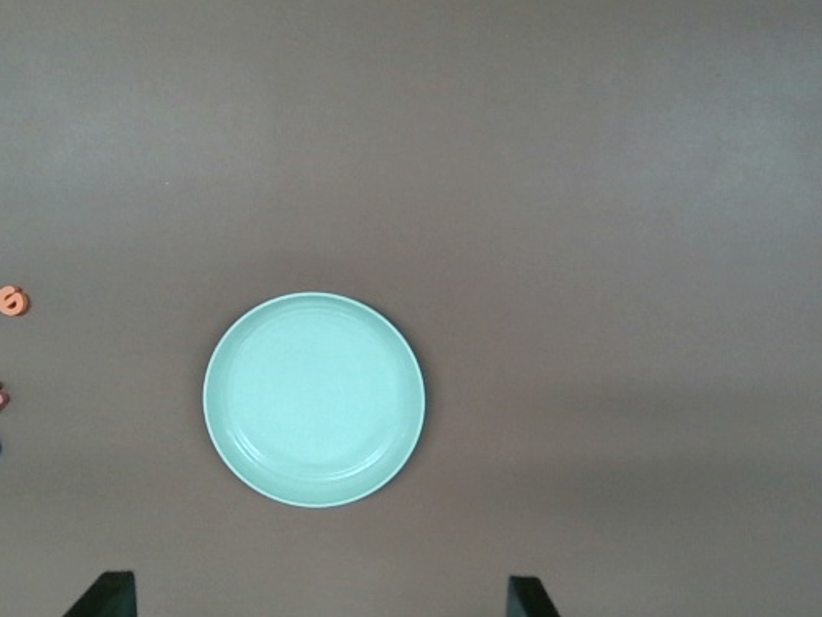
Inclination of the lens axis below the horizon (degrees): 83
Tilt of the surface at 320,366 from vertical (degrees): 88
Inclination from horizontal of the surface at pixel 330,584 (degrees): 0
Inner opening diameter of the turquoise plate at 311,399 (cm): 18.8
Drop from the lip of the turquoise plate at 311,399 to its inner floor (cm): 1.6
